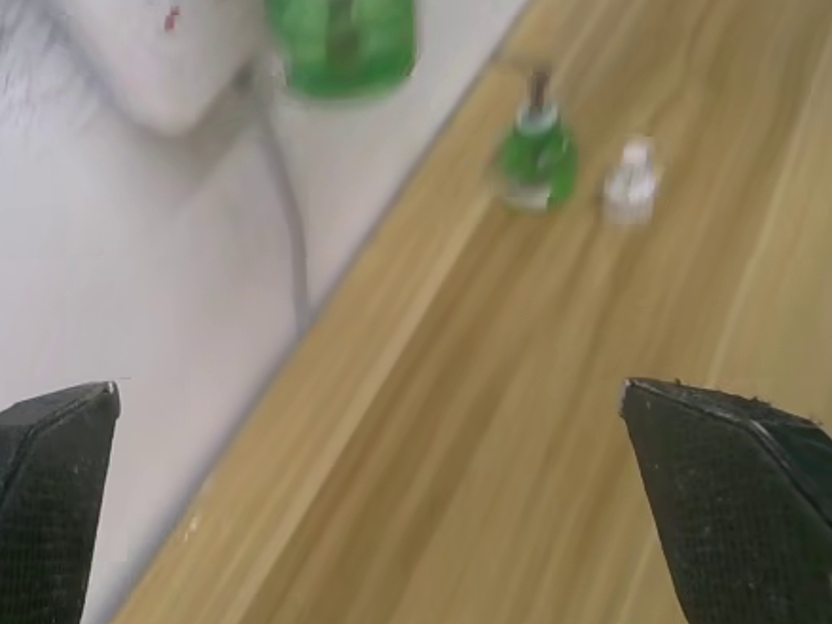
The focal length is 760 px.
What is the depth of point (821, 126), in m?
0.430
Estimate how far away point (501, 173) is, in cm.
42.5
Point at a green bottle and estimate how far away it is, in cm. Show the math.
Location: (539, 158)
Opposite edges: (505, 141), (573, 141)
Size in the image = 573 - 505 = 68 px
Real size ≈ 3.8 cm
Distance = focal length × real size / size in the image = 760 × 3.8 / 68 = 42.5 cm
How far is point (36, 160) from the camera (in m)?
0.249
